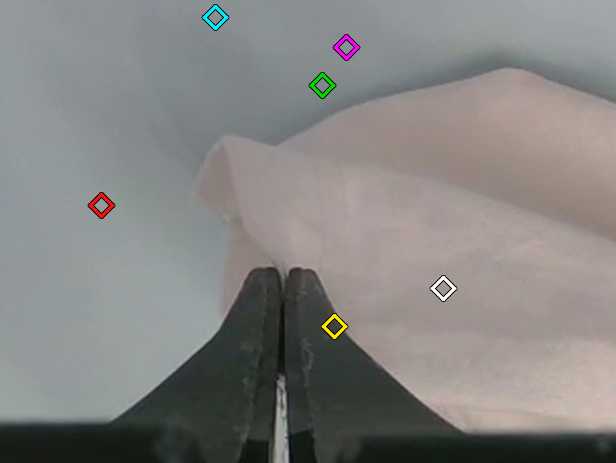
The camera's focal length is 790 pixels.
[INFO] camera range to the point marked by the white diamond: 9.7 inches.
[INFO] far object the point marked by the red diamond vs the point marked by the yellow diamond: The point marked by the red diamond.
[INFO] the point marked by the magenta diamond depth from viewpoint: 9.2 inches.
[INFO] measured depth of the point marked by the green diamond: 9.4 inches.
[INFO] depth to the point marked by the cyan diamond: 9.4 inches.
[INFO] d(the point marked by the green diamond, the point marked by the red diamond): 3.6 inches.
